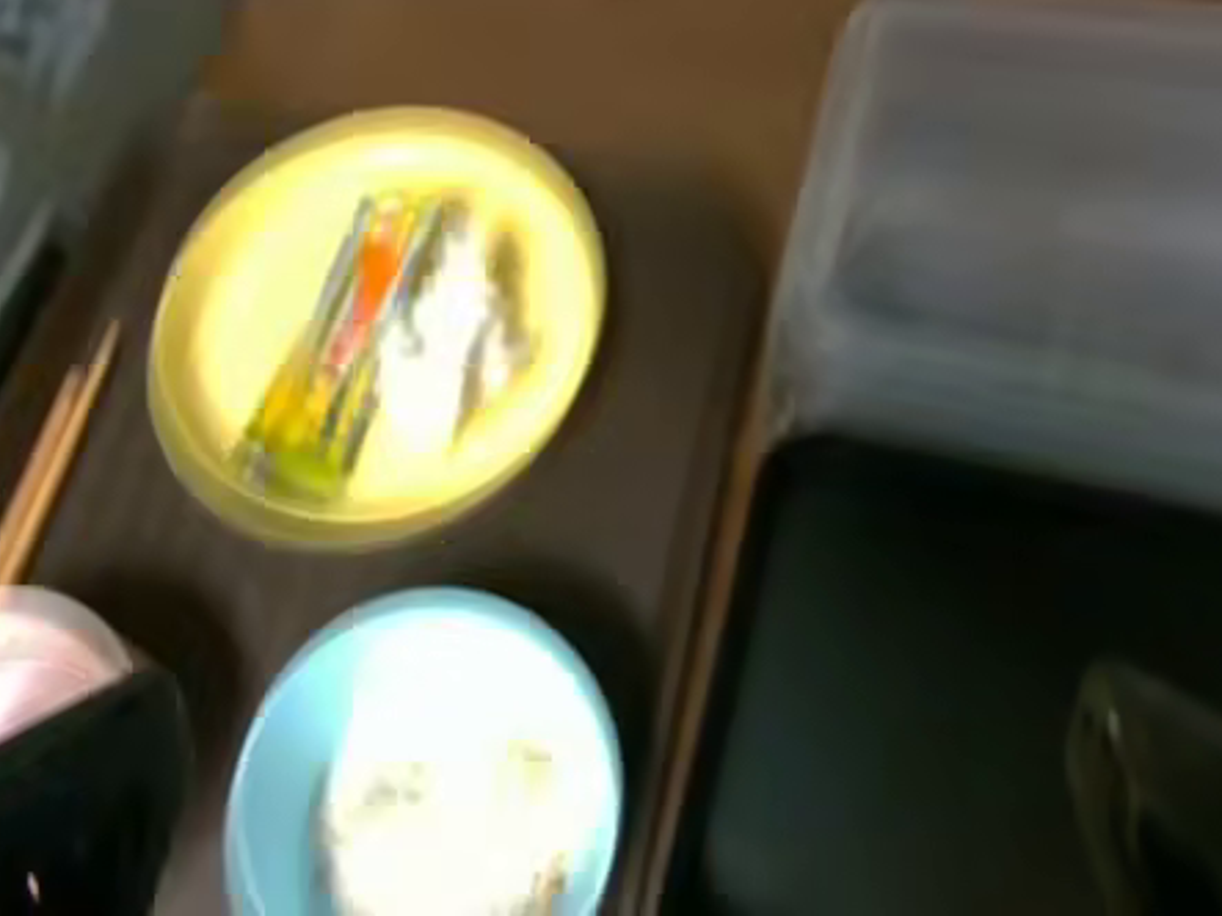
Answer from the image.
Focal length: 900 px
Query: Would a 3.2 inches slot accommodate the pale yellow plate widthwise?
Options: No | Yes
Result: No
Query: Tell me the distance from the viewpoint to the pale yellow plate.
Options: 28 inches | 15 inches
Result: 15 inches
